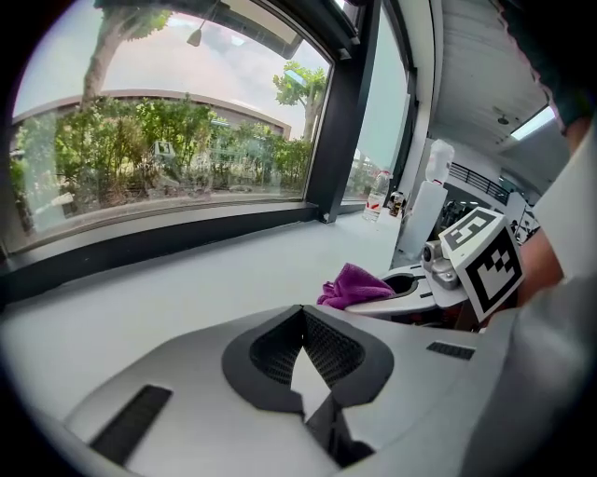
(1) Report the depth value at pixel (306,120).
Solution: It's 39.1 cm away.
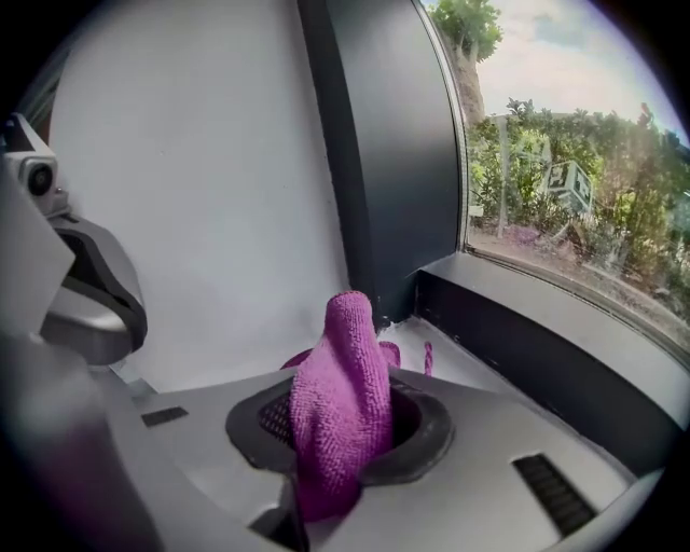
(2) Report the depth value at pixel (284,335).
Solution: It's 14.7 cm away.
